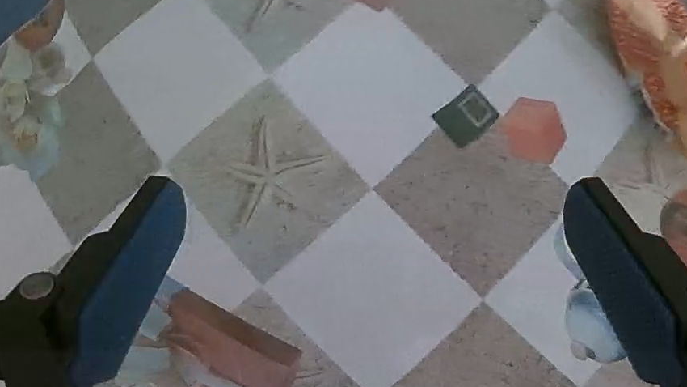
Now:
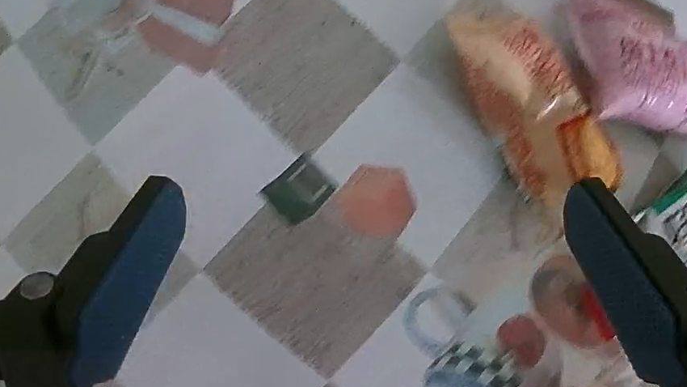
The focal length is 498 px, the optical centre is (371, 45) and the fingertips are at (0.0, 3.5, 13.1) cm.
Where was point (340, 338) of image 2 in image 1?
[496, 258]
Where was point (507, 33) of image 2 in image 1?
out of view
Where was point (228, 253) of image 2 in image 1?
[399, 174]
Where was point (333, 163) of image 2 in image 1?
[495, 94]
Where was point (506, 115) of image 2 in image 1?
[644, 54]
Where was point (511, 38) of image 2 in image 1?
out of view
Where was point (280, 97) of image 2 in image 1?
[448, 34]
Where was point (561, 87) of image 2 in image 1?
out of view
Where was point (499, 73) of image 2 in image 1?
[639, 15]
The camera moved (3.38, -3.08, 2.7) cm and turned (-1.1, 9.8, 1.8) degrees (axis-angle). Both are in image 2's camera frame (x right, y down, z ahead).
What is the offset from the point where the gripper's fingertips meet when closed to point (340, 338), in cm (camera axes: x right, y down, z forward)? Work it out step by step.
In image 1: (496, 258)
Lens distortion: too large to triangulate
Depth ≈ 16.9 cm
Right of the camera ≈ -1.2 cm
Down from the camera ≈ 11.4 cm
From the fingertips = (right, down, depth) - fingertips = (-1.2, 11.4, 16.9) - (0.0, 3.5, 13.1) = (-1.2, 7.9, 3.8) cm
Is that point where the fingertips would close? no
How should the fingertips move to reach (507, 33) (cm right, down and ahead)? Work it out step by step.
In image 1: out of view, so can't triangulate
Depth ≈ 18.9 cm
Right of the camera = (x - centre x) × depth / focal length = (507 - 371) × 18.9 / 498 = 5.2 cm
Down from the camera = (y - centre y) × depth / focal length = (33 - 45) × 18.9 / 498 = -0.5 cm
From the fingertips = (right, down, depth) - fingertips = (5.2, -0.5, 18.9) - (0.0, 3.5, 13.1) = (5.2, -4.0, 5.8) cm
Is that point where the fingertips would close? no
